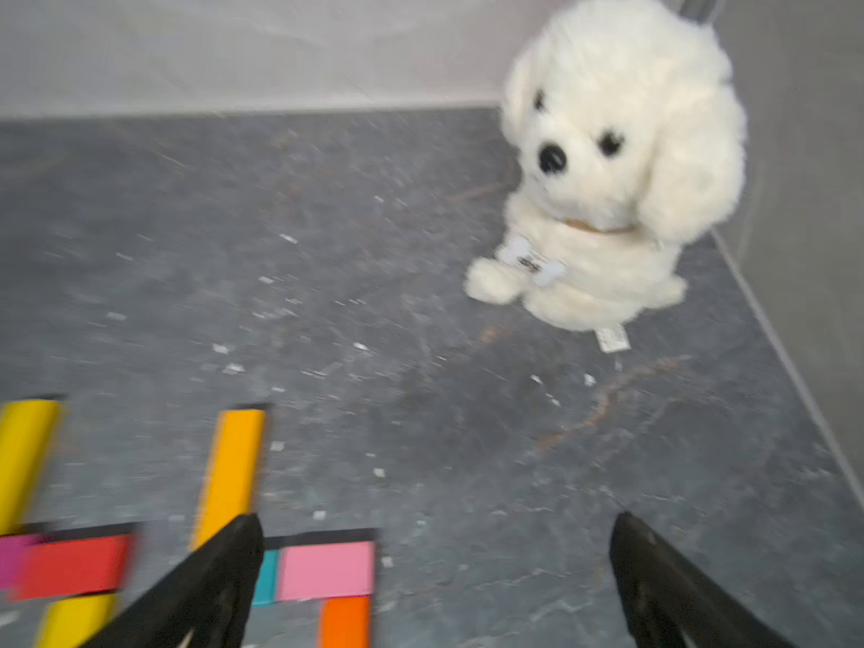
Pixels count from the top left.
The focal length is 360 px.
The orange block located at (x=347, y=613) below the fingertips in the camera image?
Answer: yes
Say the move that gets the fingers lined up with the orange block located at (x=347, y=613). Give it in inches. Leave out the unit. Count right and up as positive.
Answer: (-2.6, -6.9)
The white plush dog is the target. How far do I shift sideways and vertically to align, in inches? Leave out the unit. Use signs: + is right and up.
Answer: (4.0, 3.7)
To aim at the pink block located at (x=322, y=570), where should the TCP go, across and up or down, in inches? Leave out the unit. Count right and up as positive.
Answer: (-3.4, -6.3)
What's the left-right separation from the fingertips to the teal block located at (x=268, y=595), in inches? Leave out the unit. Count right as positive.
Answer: -4.7
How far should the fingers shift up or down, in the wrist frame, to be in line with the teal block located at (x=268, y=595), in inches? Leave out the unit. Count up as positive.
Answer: -6.6
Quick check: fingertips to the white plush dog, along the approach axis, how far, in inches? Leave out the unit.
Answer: 7.0
